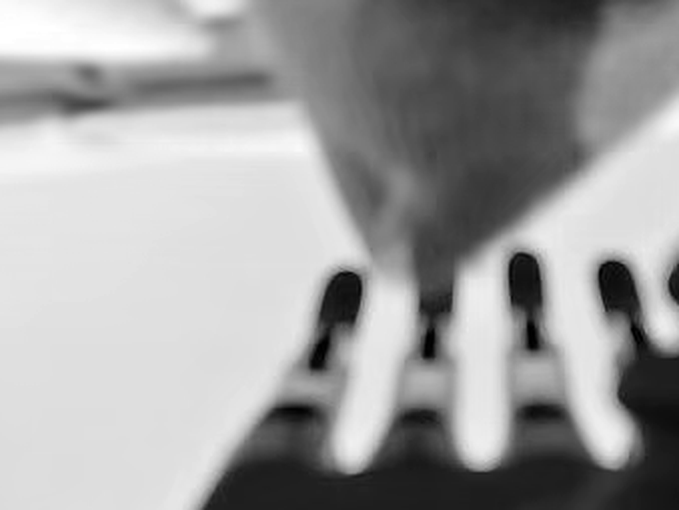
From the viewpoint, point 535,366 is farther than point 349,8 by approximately 3.9 centimeters.
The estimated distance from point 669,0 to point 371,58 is 4.1 centimeters.
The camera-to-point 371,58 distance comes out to 8.8 centimeters.
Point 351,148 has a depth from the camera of 9.8 centimeters.
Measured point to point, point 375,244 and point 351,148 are 1.6 centimeters apart.
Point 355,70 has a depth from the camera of 9.0 centimeters.
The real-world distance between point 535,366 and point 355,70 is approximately 7.0 centimeters.
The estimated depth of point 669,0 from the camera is 7.2 centimeters.
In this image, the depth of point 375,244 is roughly 10.4 centimeters.
